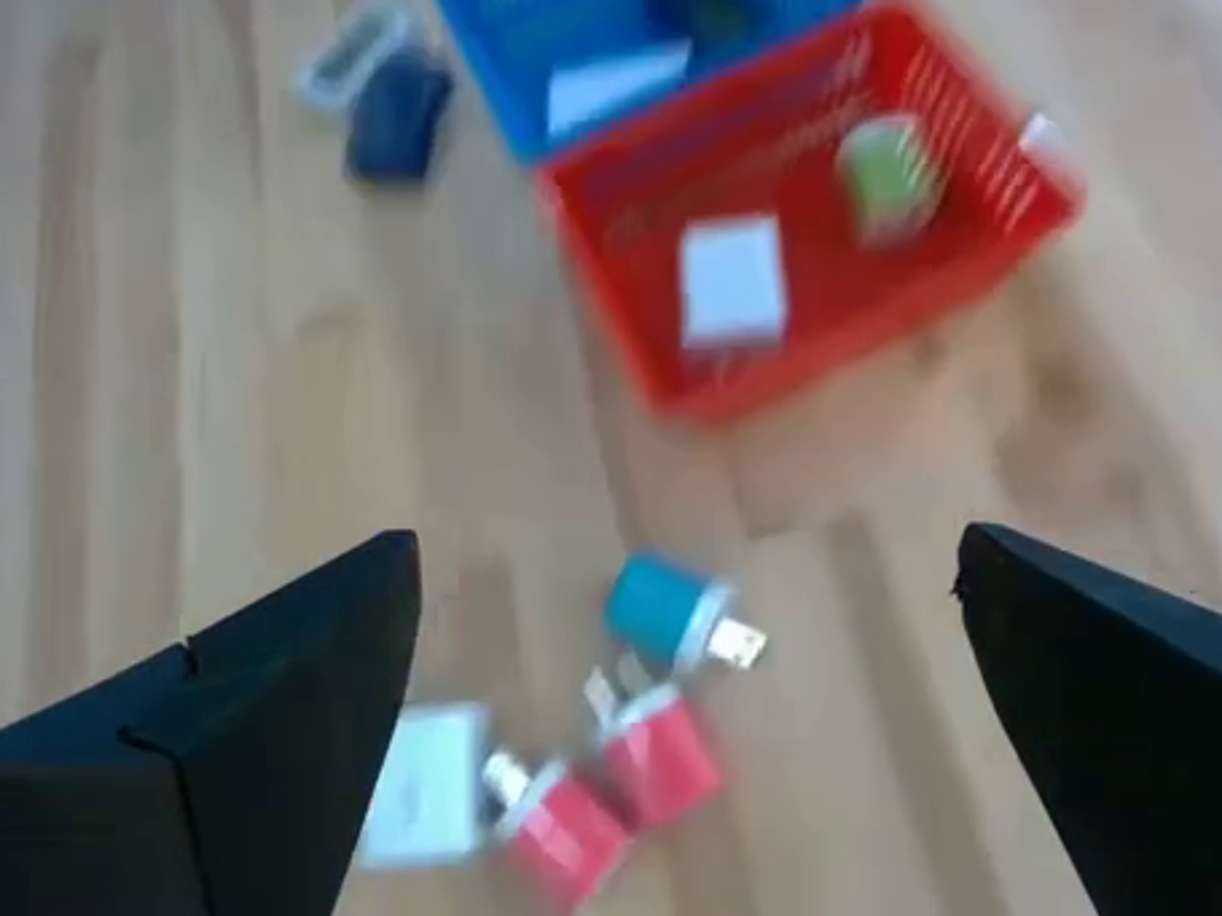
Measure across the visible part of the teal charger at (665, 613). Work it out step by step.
True size ≈ 5.6 cm
Opposite edges: (610, 593), (761, 649)
Size in pixels = √((761 - 610)² + (649 - 593)²) = 161 px
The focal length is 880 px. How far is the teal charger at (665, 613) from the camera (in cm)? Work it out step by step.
Depth = focal length · true size / size in pixels = 880 · 5.6 / 161 = 30.6 cm
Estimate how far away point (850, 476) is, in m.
0.32
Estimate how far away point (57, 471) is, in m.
0.39
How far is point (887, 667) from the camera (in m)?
0.29
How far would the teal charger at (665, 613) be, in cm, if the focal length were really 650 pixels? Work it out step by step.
Depth = focal length · true size / size in pixels = 650 · 5.6 / 161 = 22.6 cm
